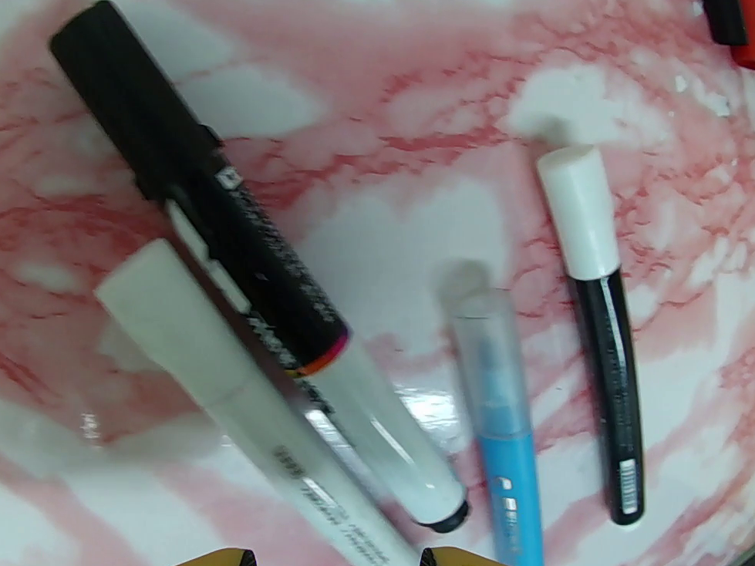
- If crop_x is updated from the white pen located at (278, 432)'s center x to the black pen located at (618, 394)'s center x, does the crop move toward the left or right?
- right
- Where would you grab the black pen located at (618, 394), its left or right side, to pull it in toward the middle of the image?
- left
- If the blue pen located at (512, 470) were moved halfway toward the white pen located at (278, 432), would it then be right of the white pen located at (278, 432) in the camera's view?
- yes
- Which way would a fan aimed from the black-capped pen located at (270, 277) at the white cap located at (578, 205) push the air, left or right as seen by the camera?
- right
- From the camera's angle, does the black-capped pen located at (270, 277) head right if it's pushed at the blue pen located at (512, 470)?
- yes
- To slide the white cap located at (578, 205) to the nearest side edge of the photo, which way should it move, right or left?
- right
